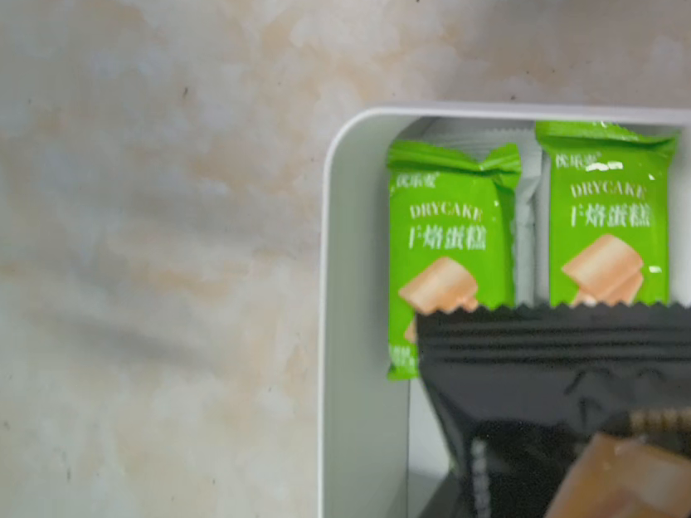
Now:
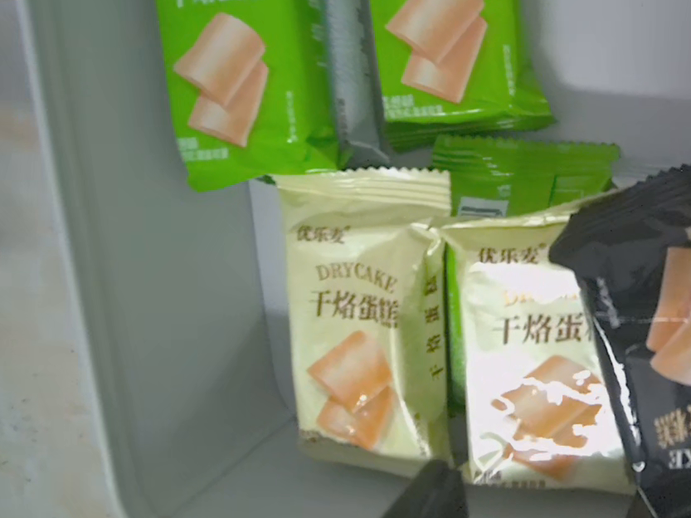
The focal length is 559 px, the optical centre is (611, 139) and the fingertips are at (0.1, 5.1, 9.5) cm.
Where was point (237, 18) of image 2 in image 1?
[457, 263]
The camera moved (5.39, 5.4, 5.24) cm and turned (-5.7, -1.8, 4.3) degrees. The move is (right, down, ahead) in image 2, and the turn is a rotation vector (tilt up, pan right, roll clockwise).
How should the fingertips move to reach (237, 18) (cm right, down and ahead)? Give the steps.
Same point in image 1: (457, 263)
Lens distortion: small
Corrected for the turn = (457, 263) rotated by (5.7, 1.8, -4.3) degrees = (486, 215)
Disparity in x = 486 - 237 = 249 px
Pixels from centre = 486 - 611 = -125 px
Depth = (focal length × move right - pixels from centre × move ahead) / disparity = (559 × 5.39 - (-125) × 5.24) / 249 = (3013.01 - (-655)) / 249 = 3668.01 / 249 = 14.7 cm
Right of the camera ≈ -9.9 cm
Down from the camera ≈ -3.0 cm
Offset = (right, down, depth) - fingertips = (-9.9, -3.0, 14.7) - (0.1, 5.1, 9.5) = (-10.0, -8.1, 5.2) cm
Would the fingertips close on that exact spot? no
